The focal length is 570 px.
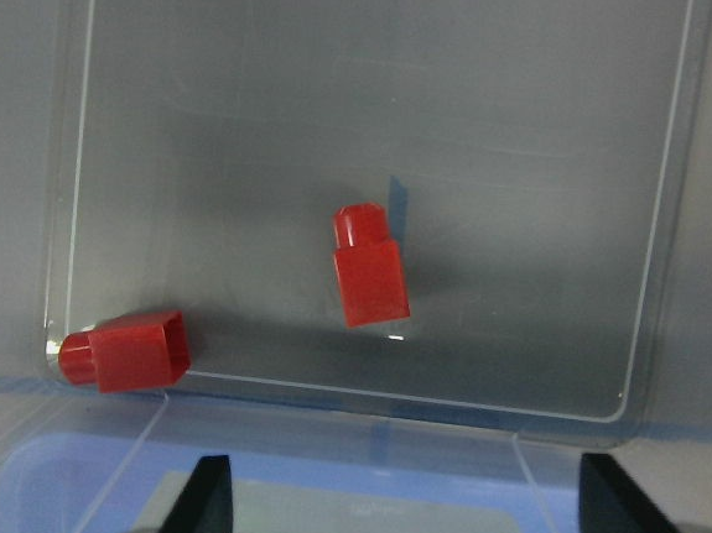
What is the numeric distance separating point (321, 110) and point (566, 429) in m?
0.22

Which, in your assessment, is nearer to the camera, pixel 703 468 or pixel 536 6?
pixel 536 6

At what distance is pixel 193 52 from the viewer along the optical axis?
294mm

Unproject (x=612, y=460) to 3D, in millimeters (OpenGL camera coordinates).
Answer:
(63, -48, -141)

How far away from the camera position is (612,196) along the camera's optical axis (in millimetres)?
302

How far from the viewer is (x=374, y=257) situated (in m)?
0.27

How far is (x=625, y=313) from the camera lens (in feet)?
1.02

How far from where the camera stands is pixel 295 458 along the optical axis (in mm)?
293

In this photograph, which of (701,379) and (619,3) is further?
(701,379)

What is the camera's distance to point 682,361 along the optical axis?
1.026 ft

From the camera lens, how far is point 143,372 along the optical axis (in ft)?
0.92

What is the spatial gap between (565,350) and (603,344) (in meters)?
0.02

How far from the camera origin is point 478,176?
0.30 m

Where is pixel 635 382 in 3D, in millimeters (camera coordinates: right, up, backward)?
(154, -64, -314)

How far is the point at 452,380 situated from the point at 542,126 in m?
0.14

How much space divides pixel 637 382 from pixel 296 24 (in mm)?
266

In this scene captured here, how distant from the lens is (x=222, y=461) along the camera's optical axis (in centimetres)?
14.0

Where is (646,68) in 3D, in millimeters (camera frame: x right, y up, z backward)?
(152, 103, -293)

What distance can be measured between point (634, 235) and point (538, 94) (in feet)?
0.30

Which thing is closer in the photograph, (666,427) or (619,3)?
(619,3)

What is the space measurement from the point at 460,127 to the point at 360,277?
0.321 ft
